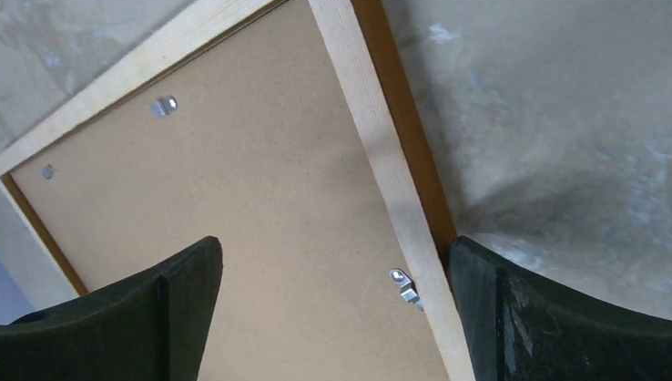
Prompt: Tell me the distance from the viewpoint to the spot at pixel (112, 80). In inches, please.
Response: about 8.7 inches

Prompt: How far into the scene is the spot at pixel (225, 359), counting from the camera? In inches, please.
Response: about 12.3 inches

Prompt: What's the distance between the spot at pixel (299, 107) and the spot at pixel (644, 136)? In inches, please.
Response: about 4.7 inches

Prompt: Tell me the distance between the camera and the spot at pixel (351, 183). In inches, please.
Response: about 6.7 inches

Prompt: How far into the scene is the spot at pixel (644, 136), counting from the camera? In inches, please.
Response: about 4.4 inches

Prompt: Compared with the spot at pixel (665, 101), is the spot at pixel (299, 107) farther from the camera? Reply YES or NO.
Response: YES

